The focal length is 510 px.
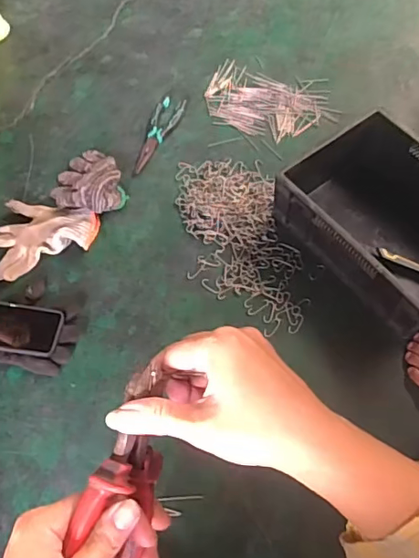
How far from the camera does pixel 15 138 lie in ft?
3.521

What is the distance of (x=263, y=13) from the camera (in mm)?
1235

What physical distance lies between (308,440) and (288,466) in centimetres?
1.9

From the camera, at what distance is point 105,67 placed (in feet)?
3.840

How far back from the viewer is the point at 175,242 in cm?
94.1

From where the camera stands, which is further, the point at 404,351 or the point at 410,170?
the point at 410,170

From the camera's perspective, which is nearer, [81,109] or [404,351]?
[404,351]

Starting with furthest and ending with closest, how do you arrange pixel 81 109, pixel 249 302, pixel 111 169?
pixel 81 109 > pixel 111 169 > pixel 249 302

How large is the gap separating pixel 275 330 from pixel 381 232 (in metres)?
0.280

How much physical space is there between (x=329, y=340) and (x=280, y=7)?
0.842m

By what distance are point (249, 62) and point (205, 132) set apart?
0.231 m

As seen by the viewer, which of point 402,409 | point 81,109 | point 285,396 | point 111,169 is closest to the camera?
point 285,396

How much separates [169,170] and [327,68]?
437 mm

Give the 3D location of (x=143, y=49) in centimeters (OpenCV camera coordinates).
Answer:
(-14.7, -51.5, 118.9)

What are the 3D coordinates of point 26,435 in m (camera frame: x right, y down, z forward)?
(-0.279, 0.240, 0.776)

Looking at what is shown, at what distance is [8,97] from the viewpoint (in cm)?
114.0

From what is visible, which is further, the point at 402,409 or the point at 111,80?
the point at 111,80

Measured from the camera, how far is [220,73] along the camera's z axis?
1.145 metres

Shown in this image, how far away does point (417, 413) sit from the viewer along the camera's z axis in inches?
29.99

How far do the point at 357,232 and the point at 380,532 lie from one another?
2.354ft

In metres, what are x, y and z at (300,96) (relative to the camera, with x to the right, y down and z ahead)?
(0.194, -0.386, 1.106)

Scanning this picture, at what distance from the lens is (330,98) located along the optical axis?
110.6cm

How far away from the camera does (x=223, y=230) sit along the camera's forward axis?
94.3 centimetres
